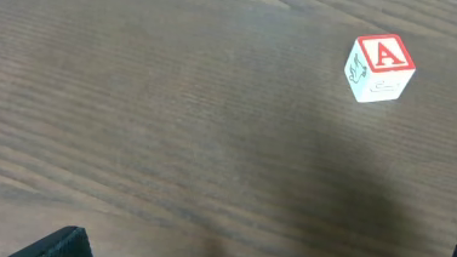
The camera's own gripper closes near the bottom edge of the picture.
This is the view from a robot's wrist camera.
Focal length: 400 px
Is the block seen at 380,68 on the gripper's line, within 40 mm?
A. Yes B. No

B

